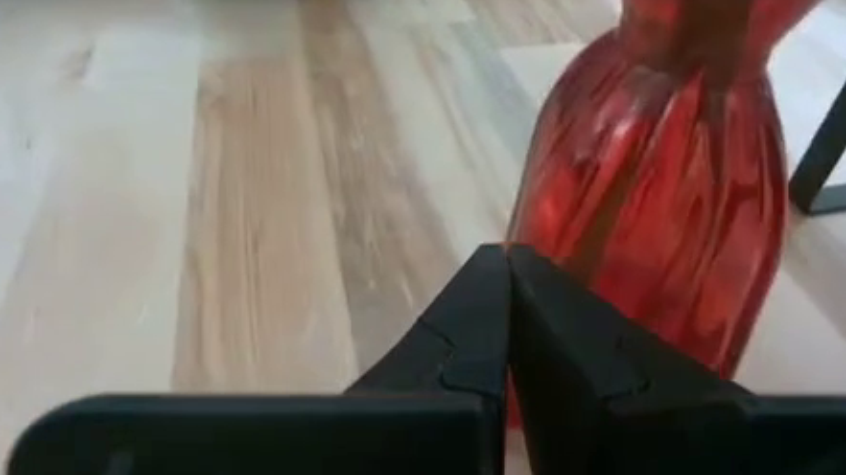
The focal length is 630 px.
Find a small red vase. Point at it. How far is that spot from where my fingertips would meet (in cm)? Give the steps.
Where the fingertips would meet: at (506, 266), depth ~ 10.9 cm
Small red vase: at (655, 186), depth ~ 10.7 cm
Forward = object depth - fingertip depth = 10.7 - 10.9 = -0.2 cm
Right of the fingertips ~ 2.6 cm
Down from the fingertips ~ -1.4 cm
Total distance = sqrt(forward**2 + right**2 + down**2) = sqrt((-0.2)**2 + 2.6**2 + (-1.4)**2) = 3.0 cm
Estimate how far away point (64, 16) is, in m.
0.285
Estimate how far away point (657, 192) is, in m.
0.108
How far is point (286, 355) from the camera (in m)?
0.154
